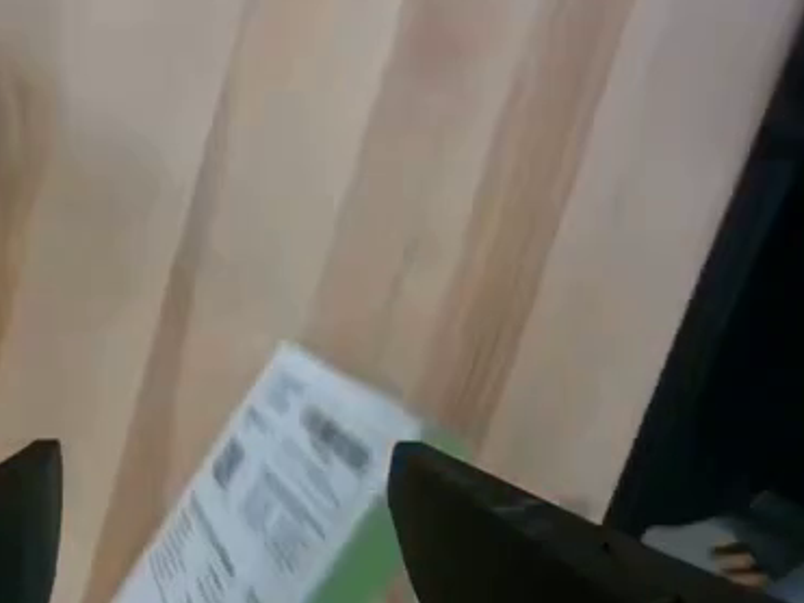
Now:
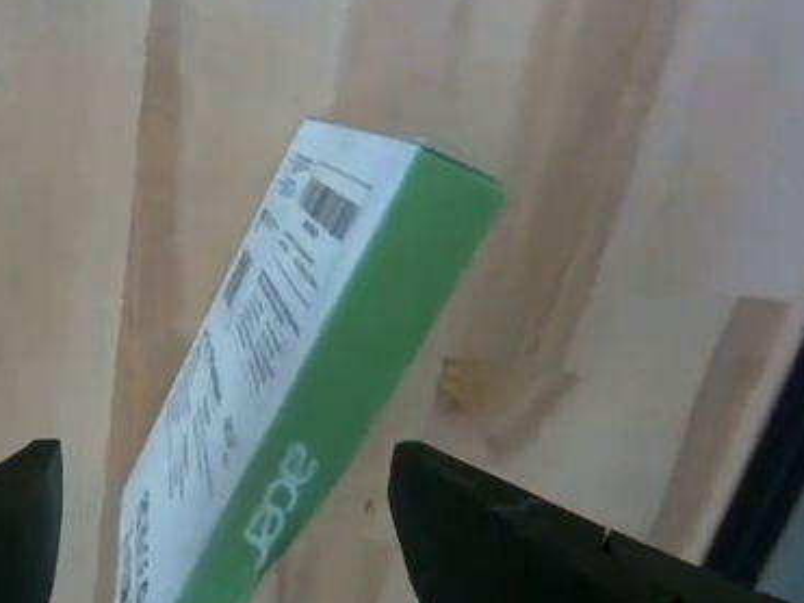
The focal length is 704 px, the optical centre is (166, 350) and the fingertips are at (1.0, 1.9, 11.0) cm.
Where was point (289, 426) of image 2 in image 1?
out of view
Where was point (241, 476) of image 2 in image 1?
out of view
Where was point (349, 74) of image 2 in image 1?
[319, 308]
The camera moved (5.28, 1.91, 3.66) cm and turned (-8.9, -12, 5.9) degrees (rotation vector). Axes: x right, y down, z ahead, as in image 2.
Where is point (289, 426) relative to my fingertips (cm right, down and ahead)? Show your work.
Same point in image 1: out of view, so can't triangulate
Depth by eye ≈ 10.7 cm
Right of the camera = (x - centre x) × depth / focal length = (289 - 166) × 10.7 / 704 = 1.9 cm
Down from the camera = (y - centre y) × depth / focal length = (426 - 350) × 10.7 / 704 = 1.2 cm
From the fingertips = (right, down, depth) - fingertips = (1.9, 1.2, 10.7) - (1.0, 1.9, 11.0) = (0.9, -0.7, -0.3) cm
If I closed now, would that point be between the fingertips? yes
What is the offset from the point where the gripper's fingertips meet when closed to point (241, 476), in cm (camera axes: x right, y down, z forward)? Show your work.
Same point in image 1: out of view, so can't triangulate
Depth by eye ≈ 11.0 cm
Right of the camera = (x - centre x) × depth / focal length = (241 - 166) × 11.0 / 704 = 1.2 cm
Down from the camera = (y - centre y) × depth / focal length = (476 - 350) × 11.0 / 704 = 2.0 cm
From the fingertips = (right, down, depth) - fingertips = (1.2, 2.0, 11.0) - (1.0, 1.9, 11.0) = (0.2, 0.1, 0.0) cm
If I closed now, would that point be between the fingertips? yes
